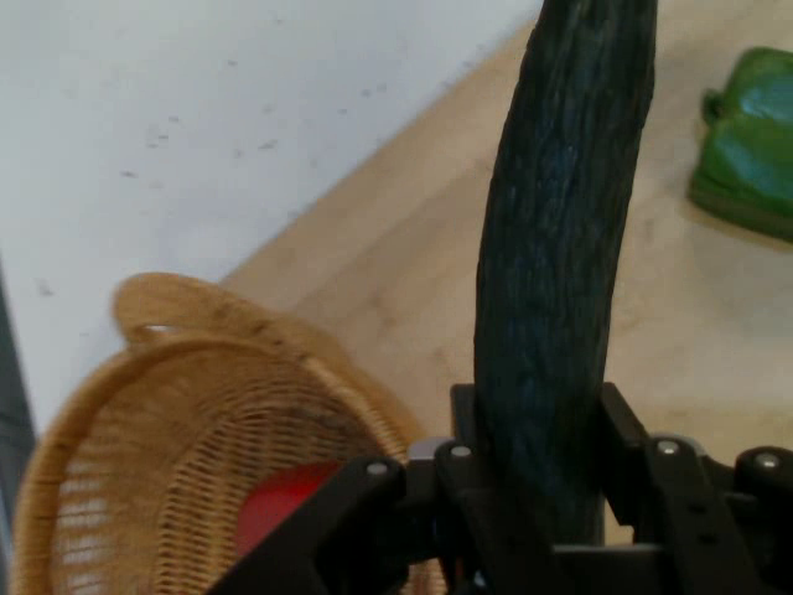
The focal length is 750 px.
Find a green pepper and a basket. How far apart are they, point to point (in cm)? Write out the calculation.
Green pepper: pixel (741, 180), depth ~ 30.9 cm
Basket: pixel (227, 393), depth ~ 44.9 cm
Gap across the image ~ 26.4 cm
Depth gap = 44.9 - 30.9 = 14.0 cm
Total distance = sqrt(gap across the image**2 + depth gap**2) = sqrt(26.4**2 + 14.0**2) = 29.9 cm
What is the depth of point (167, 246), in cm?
51.8
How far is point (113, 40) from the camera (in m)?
0.554
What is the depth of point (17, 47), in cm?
59.7
